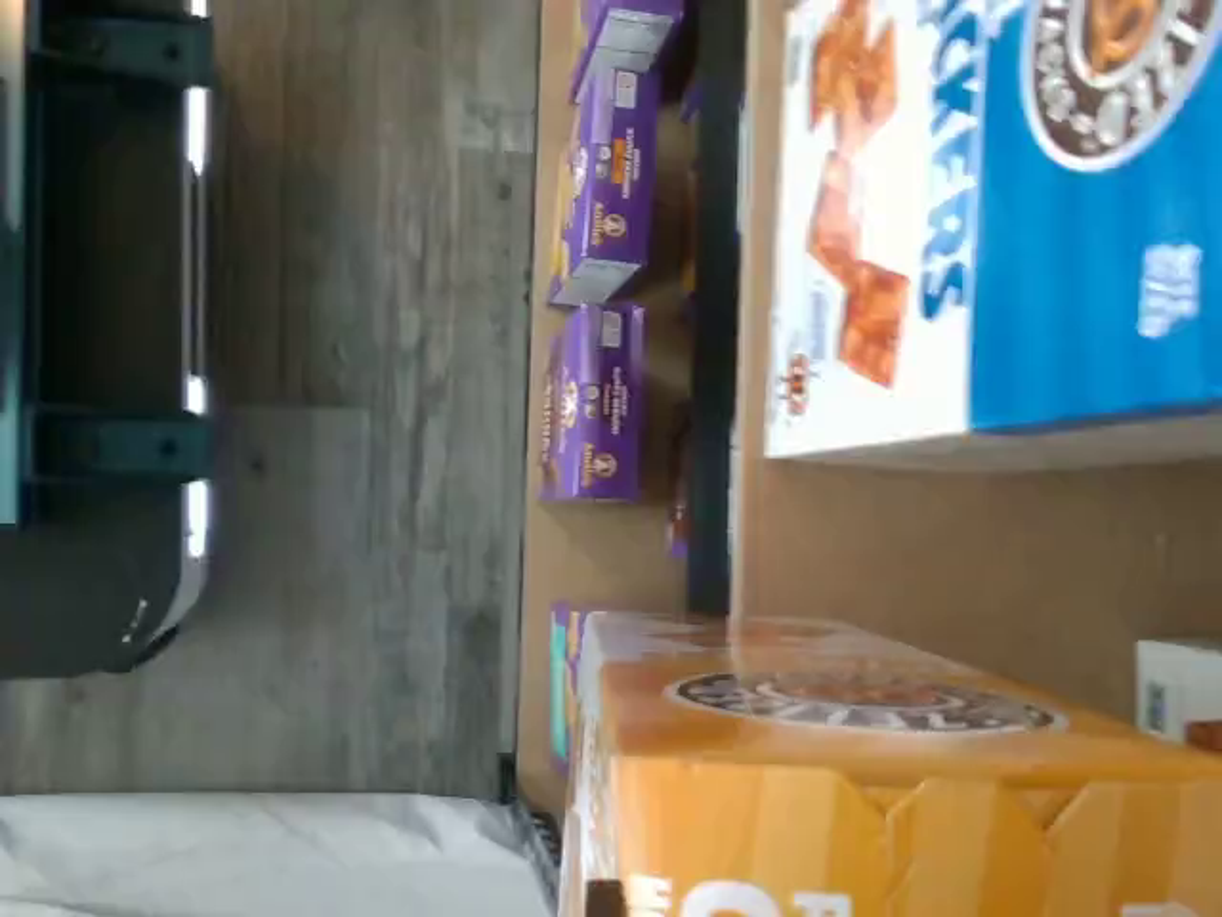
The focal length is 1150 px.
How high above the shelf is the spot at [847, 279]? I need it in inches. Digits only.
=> 2.7
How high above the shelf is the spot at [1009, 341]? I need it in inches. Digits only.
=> 5.9
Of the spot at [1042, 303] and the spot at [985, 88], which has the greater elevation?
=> spot at [1042, 303]
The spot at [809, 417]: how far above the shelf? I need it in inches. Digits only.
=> 1.6
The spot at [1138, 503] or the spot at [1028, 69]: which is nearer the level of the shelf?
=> spot at [1138, 503]
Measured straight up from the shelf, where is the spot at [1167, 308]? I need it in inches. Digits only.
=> 7.6
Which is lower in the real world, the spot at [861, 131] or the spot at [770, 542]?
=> spot at [770, 542]
